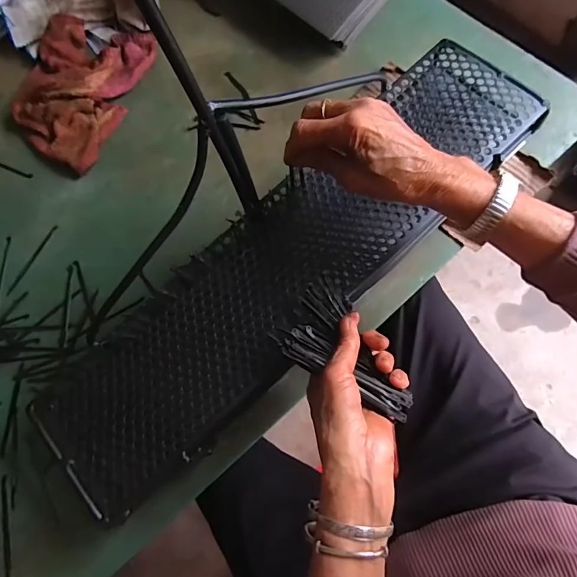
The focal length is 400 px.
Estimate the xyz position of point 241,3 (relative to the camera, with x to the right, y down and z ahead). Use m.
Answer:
(-0.069, -0.413, 0.579)

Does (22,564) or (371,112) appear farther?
(22,564)

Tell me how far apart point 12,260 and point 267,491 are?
1.490 feet

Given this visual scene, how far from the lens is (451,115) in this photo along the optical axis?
1.432ft

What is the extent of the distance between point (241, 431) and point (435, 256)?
0.304 meters

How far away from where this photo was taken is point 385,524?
0.279 meters

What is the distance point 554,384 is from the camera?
3.206 feet

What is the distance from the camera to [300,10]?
1.815 feet

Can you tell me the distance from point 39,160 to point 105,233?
0.164 metres

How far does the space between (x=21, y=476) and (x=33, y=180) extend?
0.384 m

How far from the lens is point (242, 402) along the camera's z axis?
0.374 metres

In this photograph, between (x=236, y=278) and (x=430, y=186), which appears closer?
(x=430, y=186)

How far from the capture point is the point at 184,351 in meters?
0.400

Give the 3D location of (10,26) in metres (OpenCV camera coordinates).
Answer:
(-0.414, -0.391, 0.597)

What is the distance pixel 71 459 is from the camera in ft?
1.244

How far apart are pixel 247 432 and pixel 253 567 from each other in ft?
0.544

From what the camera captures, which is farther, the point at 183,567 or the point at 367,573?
the point at 183,567

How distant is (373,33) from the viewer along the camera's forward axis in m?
0.580

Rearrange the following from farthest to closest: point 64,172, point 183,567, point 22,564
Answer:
point 183,567, point 64,172, point 22,564

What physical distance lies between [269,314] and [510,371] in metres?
0.862

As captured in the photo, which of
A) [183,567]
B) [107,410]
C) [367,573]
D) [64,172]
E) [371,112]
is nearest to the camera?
[367,573]

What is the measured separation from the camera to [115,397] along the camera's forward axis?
1.292 feet

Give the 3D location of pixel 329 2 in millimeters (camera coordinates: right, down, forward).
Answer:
(57, -396, 553)
